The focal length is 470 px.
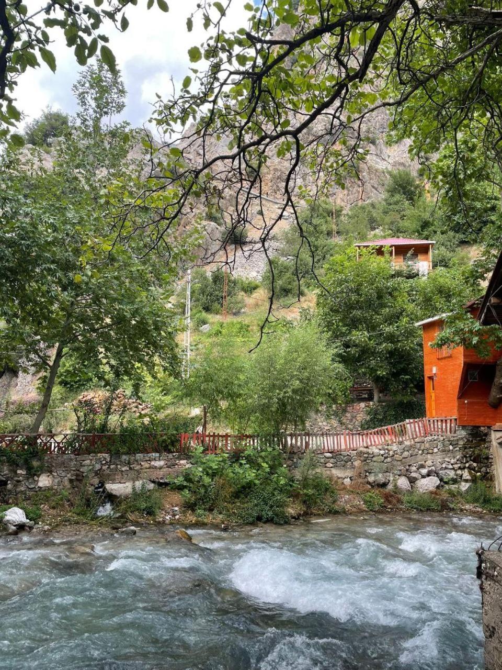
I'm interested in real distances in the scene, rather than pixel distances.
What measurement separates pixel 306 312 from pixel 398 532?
63.0 feet

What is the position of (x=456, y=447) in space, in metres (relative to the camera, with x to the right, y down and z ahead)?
(8.04, 4.38, 18.52)

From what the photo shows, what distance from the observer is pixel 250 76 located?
299 centimetres

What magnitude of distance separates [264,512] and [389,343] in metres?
14.1

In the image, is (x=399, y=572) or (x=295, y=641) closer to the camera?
(x=295, y=641)

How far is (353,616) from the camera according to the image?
21.1 ft

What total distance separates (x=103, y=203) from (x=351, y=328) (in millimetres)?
18595

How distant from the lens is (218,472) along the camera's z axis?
15.0 metres

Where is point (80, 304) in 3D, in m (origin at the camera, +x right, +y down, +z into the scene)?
(-4.80, -0.86, 13.30)

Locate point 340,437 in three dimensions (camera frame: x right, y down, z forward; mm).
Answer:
(3502, 4013, 18500)

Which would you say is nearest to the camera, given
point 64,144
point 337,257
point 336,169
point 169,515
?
point 336,169

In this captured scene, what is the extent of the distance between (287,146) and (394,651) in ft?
17.9

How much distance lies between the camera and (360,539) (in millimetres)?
11578

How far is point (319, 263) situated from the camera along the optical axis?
47.8 meters

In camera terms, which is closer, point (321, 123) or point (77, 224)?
point (77, 224)

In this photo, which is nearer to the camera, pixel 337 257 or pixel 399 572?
pixel 399 572

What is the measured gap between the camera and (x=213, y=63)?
10.8 feet

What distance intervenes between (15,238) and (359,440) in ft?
46.3

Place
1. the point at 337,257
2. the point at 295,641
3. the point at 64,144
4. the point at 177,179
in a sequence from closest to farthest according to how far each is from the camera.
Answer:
the point at 177,179, the point at 295,641, the point at 64,144, the point at 337,257

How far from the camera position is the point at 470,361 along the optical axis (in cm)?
1839

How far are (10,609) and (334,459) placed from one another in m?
13.1

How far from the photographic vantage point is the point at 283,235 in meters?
56.6

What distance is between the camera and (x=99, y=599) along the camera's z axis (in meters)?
7.01
